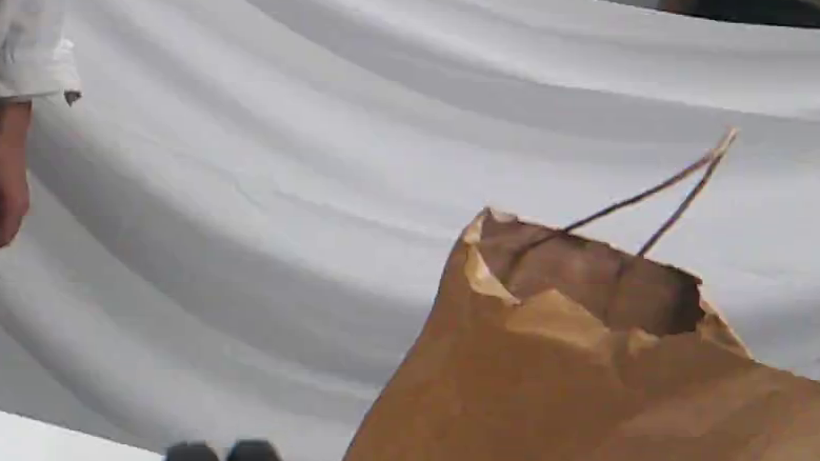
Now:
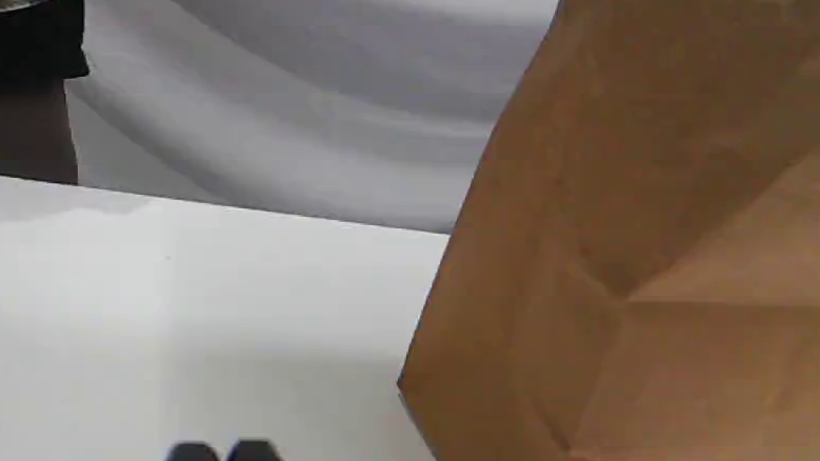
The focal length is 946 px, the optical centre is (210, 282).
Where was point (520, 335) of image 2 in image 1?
out of view
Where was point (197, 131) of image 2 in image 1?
[93, 353]
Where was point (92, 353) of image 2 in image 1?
out of view
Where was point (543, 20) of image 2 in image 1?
[425, 304]
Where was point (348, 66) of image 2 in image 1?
[245, 316]
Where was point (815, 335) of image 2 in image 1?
out of view
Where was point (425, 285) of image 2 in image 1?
out of view
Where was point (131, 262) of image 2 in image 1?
out of view
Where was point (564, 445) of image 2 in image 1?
out of view
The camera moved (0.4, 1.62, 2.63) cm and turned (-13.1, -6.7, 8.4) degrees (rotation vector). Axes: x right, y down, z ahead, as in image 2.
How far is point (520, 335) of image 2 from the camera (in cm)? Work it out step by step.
Match in image 1: out of view, so can't triangulate
Estimated depth ≈ 40.7 cm
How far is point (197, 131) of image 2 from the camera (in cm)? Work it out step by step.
Match in image 1: (93, 353)
Lens distortion: small
With the camera's turn undone = (93, 353) rotated by (13.1, 6.7, -8.4) degrees = (200, 145)
Disparity in y = 145 − 131 = 14 px
Pixels from centre = 145 − 282 = -137 px
Depth = (focal length × move down − pixels from centre × move ahead) ÷ disparity = (946 × 1.62 − (-137) × 2.63) ÷ 14 = (1532.52 − (-360.31)) ÷ 14 = 1892.83 ÷ 14 = 135.2 cm
